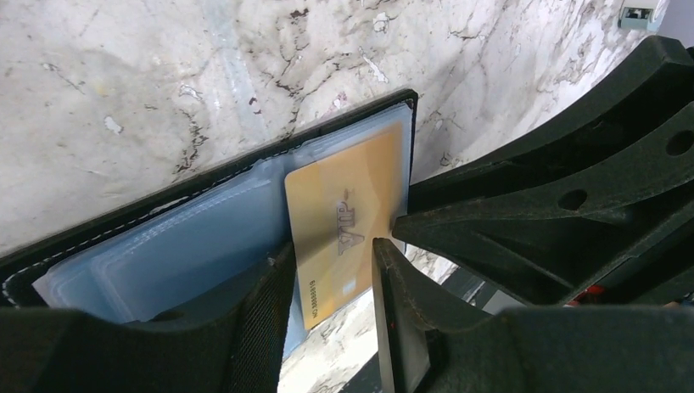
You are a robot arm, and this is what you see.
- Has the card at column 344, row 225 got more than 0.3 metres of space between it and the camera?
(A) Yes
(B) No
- B
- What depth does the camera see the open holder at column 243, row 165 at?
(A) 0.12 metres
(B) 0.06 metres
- A
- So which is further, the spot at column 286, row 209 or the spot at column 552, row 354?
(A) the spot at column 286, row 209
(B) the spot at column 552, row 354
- A
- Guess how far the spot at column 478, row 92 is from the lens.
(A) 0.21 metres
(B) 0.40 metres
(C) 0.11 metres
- A
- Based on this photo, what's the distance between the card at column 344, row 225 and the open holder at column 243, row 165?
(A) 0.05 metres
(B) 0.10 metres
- A
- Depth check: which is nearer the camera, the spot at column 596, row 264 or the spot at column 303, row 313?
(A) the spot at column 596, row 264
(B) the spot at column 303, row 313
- A
